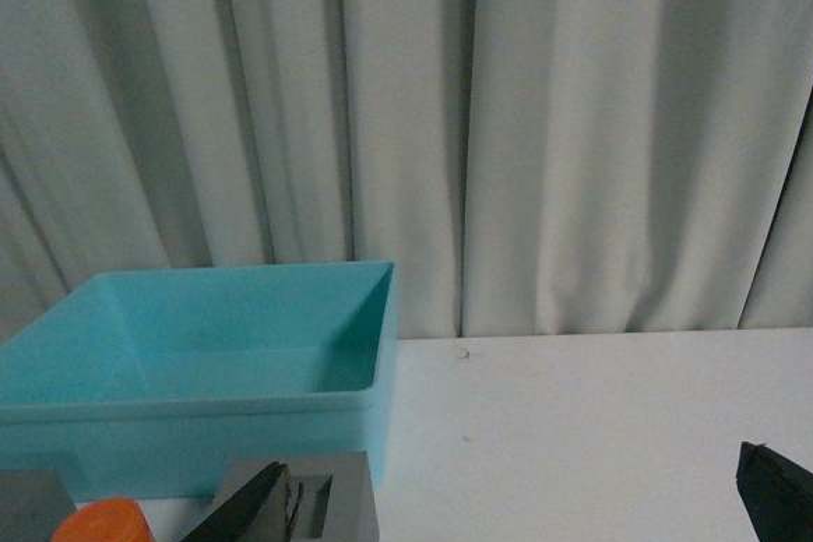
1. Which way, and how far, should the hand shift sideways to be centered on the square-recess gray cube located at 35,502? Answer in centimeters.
left by 25.8
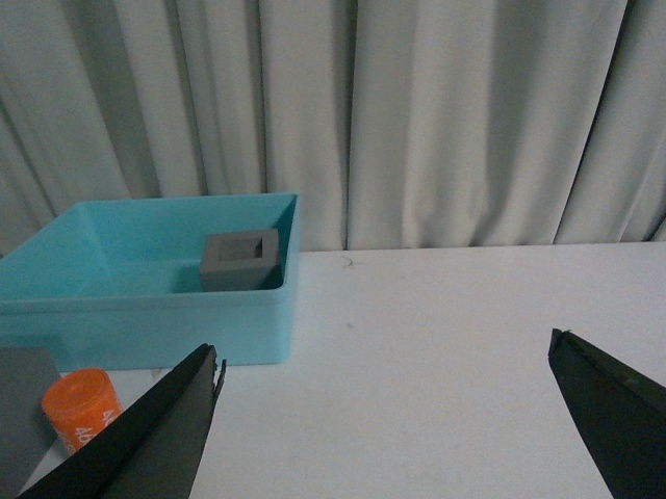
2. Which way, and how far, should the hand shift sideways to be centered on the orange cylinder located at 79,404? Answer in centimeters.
left by 19.5
